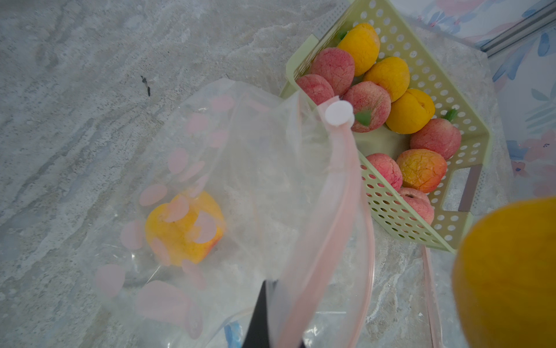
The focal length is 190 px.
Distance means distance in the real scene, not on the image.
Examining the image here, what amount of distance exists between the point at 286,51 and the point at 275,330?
323mm

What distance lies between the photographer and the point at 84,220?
7.26 inches

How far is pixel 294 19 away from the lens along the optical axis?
0.31 meters

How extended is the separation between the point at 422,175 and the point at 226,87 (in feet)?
0.99

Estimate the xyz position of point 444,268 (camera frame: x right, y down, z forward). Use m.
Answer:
(0.294, 0.148, 0.335)

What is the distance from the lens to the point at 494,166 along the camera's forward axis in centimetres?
44.1

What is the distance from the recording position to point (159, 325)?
0.19m

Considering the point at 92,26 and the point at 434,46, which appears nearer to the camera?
the point at 92,26

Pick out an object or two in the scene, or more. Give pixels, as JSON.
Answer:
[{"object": "zip-top bag", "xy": [240, 169]}]

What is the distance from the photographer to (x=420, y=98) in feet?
0.98

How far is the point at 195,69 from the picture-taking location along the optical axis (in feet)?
0.80

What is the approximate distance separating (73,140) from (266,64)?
23.7 centimetres

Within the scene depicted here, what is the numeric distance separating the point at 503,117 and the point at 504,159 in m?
0.13

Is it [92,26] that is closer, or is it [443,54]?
[92,26]

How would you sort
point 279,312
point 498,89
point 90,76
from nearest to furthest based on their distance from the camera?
point 279,312 < point 90,76 < point 498,89

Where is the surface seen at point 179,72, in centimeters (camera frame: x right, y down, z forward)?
(-11.5, -11.9, 23.6)

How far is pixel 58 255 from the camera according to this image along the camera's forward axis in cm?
17.5

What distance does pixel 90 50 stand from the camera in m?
0.21
